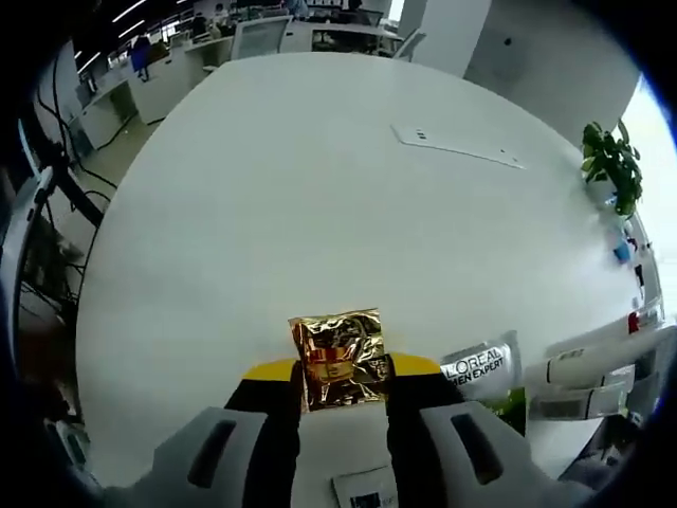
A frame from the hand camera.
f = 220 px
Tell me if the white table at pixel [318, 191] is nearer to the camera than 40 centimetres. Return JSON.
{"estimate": true}

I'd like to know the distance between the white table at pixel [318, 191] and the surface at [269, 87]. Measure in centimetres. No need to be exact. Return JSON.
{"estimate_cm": 33}

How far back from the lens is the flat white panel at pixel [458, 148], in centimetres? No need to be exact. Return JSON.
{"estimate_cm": 29}

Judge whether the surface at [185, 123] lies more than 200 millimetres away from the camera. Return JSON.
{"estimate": true}

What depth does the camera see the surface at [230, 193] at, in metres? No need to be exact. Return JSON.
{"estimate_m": 0.21}

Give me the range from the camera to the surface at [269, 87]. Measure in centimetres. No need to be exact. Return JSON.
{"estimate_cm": 35}

